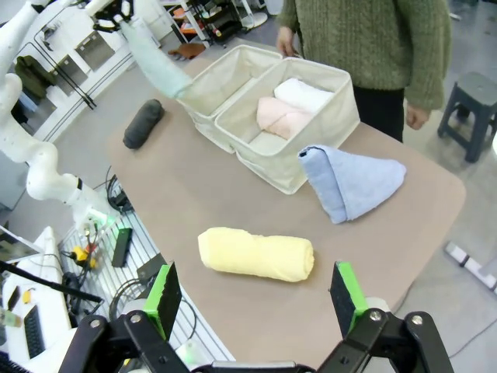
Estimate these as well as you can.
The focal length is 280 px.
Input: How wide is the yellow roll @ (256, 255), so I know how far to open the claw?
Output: approximately 3.1 inches
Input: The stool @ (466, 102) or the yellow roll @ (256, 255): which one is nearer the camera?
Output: the yellow roll
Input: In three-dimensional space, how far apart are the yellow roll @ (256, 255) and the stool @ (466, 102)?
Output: approximately 56.9 inches
